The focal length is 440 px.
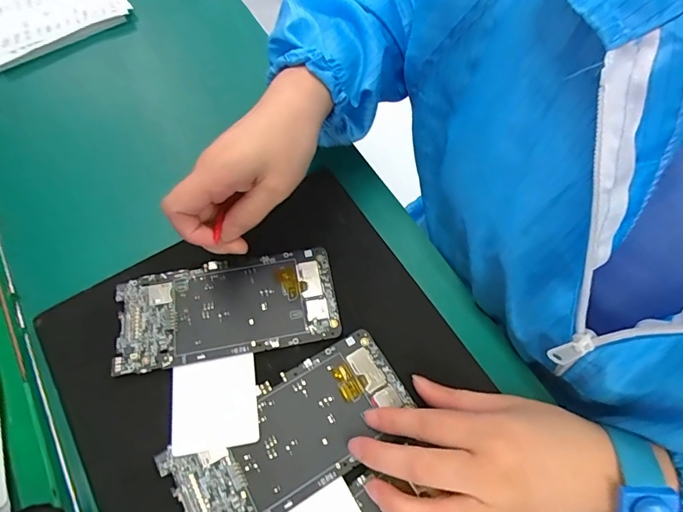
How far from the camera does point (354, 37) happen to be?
1.029 ft

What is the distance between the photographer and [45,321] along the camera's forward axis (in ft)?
1.046

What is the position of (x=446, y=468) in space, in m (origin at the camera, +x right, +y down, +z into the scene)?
(0.055, 0.111, 0.229)

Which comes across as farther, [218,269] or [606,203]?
[218,269]

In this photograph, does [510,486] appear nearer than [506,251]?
Yes

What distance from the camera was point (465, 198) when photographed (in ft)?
0.916

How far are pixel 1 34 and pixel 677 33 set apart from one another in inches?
23.23

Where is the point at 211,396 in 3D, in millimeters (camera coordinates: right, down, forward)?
(-87, 94, 291)

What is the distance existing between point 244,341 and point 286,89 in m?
0.175

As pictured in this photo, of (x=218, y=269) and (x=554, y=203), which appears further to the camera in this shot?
(x=218, y=269)

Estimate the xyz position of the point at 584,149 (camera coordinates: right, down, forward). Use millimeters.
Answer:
(114, -50, 206)

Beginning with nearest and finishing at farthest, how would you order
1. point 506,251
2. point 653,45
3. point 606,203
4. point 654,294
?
point 653,45, point 606,203, point 654,294, point 506,251

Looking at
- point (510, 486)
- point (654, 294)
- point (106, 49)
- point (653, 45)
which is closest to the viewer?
point (653, 45)

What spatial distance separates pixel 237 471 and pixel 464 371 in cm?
15.8

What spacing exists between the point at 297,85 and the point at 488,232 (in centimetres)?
15.7

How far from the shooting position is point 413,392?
11.36 inches

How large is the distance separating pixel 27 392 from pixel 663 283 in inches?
14.95

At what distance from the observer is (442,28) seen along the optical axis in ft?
0.854

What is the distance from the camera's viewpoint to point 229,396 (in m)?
0.291

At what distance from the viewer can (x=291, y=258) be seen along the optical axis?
33.5 centimetres

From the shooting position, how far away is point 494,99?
24.2 centimetres

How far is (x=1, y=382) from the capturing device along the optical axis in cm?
28.9

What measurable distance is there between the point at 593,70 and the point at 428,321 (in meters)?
0.186
